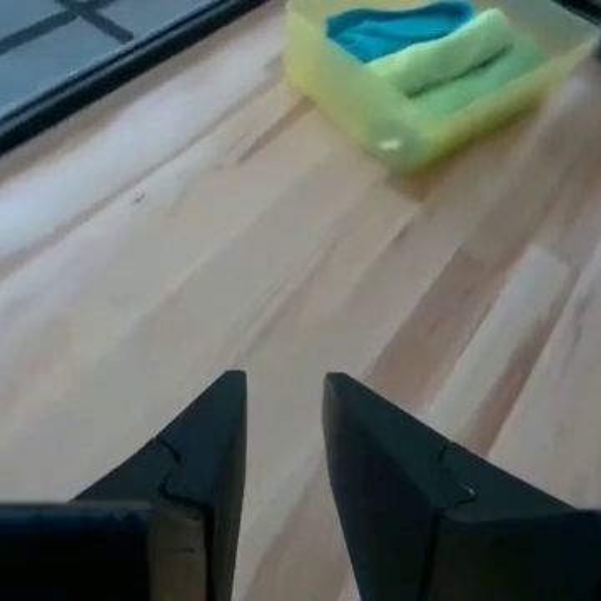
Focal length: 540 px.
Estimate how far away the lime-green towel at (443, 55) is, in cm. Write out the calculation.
Physical span ≈ 3.6 cm
Edge pixels: (436, 39), (453, 77)
Span in the image = sqrt((453 - 436)^2 + (77 - 39)^2) = 42 px
Distance = focal length * physical span / span in the image = 540 * 3.6 / 42 = 46.3 cm
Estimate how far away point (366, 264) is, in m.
0.401
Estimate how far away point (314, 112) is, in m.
0.490
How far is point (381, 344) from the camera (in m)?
0.363
